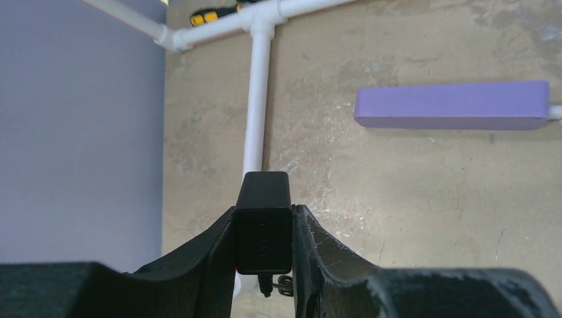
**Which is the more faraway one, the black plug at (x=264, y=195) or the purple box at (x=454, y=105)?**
the purple box

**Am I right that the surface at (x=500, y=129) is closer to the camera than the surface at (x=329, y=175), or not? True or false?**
true

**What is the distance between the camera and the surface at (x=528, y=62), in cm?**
around 26.8 cm

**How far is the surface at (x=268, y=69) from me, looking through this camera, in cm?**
around 39.3 cm

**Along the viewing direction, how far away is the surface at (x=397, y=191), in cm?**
around 31.2 cm

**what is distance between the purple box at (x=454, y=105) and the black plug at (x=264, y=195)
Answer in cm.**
around 20.6 cm

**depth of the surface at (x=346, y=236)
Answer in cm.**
around 33.3 cm

